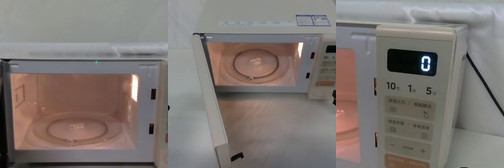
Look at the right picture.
Q1. Tell me the width of the display at [412, 62] in the real world. Use centimeters. Roughly is fine. Answer in JSON.
A1. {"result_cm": 2}

Q2. Whats the length of the display at [412, 62]
Use centimeters. Roughly is fine. Answer in JSON.
A2. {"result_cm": 5}

